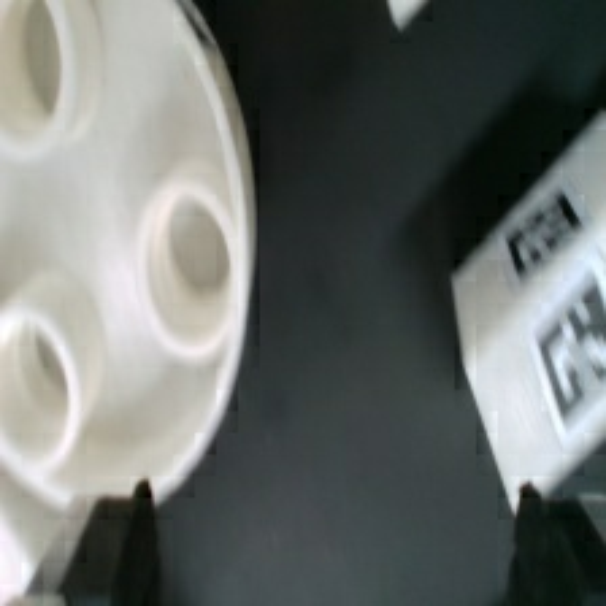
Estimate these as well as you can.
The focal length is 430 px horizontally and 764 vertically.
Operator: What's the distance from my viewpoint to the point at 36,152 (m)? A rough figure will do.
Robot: 0.12 m
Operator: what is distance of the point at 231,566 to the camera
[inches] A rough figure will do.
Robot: 7 in
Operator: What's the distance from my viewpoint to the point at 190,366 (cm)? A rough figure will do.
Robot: 15 cm
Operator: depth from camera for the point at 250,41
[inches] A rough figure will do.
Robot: 6 in
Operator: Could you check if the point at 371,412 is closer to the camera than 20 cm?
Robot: yes
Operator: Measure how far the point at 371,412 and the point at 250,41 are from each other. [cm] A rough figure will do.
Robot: 9 cm
